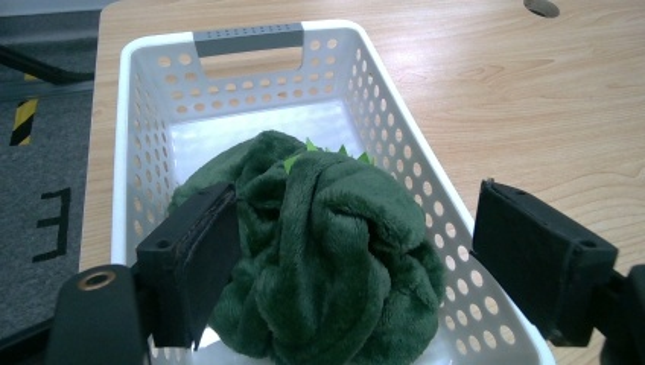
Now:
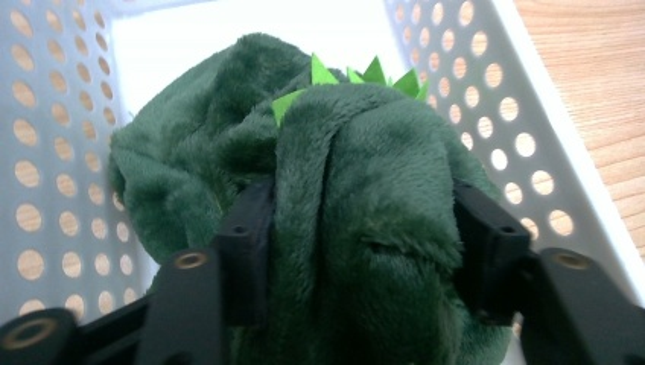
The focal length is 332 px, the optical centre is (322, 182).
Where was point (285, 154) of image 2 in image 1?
[293, 181]
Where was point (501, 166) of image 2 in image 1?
[420, 204]
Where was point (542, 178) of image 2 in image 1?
[438, 205]
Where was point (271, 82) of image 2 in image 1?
[281, 155]
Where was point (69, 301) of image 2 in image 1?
hidden
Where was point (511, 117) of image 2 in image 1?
[419, 173]
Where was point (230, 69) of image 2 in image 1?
[257, 148]
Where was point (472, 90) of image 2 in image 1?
[399, 162]
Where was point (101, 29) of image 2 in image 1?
[163, 130]
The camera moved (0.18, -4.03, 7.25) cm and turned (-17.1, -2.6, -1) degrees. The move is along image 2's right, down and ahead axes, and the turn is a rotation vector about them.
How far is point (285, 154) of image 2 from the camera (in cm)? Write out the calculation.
Same point in image 1: (293, 181)
Lens distortion: small
With the camera's turn undone = (293, 181) rotated by (17.1, 2.6, 1) degrees = (308, 79)
Shift in y = 79 - 154 = -75 px
Pixels from centre = 79 - 182 = -103 px
Depth = (focal length * move down - pixels from centre * move ahead) / shift = (332 * (-4.03) - (-103) * 7.25) / (-75) = (-1337.96 - (-746.75)) / (-75) = -591.21 / (-75) = 7.9 cm
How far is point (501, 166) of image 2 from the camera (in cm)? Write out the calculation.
Same point in image 1: (420, 204)
Lens distortion: small
With the camera's turn undone = (420, 204) rotated by (17.1, 2.6, 1) degrees = (440, 105)
Shift in x = 440 - 501 = -61 px
Pixels from centre = 440 - 322 = 118 px
Depth = (focal length * move right - pixels from centre * move ahead) / shift = (332 * 0.18 - 118 * 7.25) / (-61) = (59.76 - 855.5) / (-61) = -795.74 / (-61) = 13.0 cm
